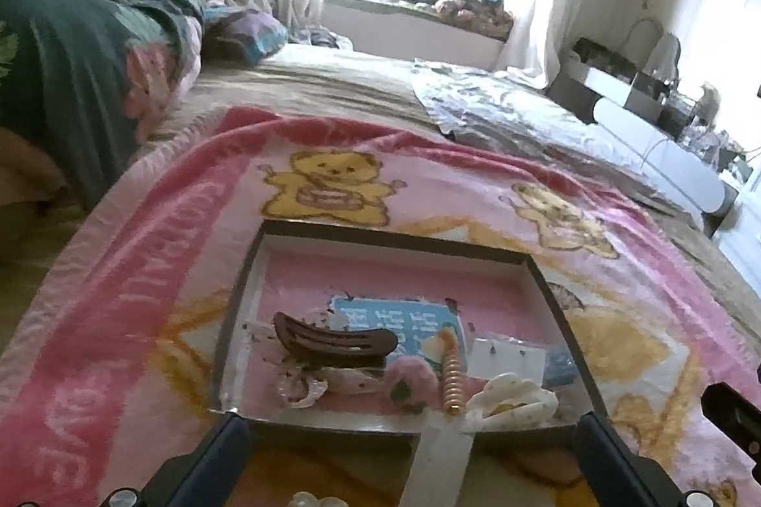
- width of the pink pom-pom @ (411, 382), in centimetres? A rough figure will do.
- 4 centimetres.
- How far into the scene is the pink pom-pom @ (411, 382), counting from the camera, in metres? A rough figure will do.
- 0.29 metres.
